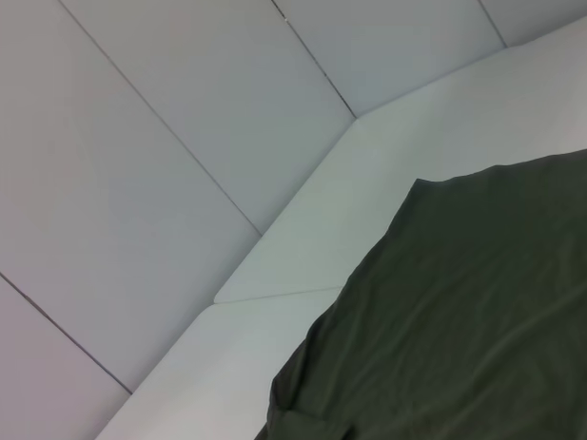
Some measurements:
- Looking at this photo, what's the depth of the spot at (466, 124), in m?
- 0.911 m
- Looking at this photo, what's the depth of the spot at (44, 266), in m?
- 0.932 m
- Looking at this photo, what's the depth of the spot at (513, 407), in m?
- 0.410 m
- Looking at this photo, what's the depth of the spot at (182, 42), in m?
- 1.132 m
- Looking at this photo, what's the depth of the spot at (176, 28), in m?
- 1.127 m
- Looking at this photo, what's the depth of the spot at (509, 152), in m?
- 0.740 m
